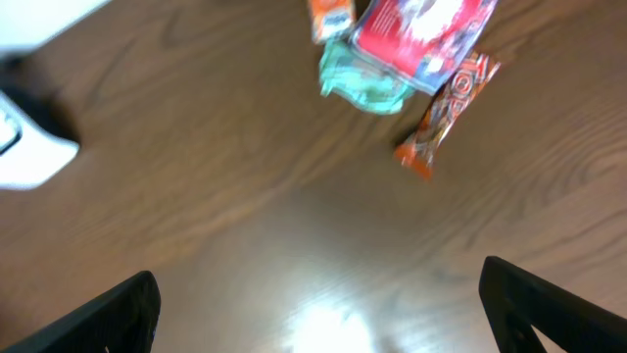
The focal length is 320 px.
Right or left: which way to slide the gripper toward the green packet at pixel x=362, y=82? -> Confirmed: right.
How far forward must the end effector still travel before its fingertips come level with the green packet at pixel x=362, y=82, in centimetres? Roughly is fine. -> 32 centimetres forward.
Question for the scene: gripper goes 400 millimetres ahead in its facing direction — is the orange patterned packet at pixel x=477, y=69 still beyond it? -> no
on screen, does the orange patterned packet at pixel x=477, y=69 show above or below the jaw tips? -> The orange patterned packet at pixel x=477, y=69 appears above the jaw tips in the image.
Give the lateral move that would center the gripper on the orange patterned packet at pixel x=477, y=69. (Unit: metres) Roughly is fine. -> 0.20 metres right, more or less.
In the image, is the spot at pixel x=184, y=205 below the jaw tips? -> No.
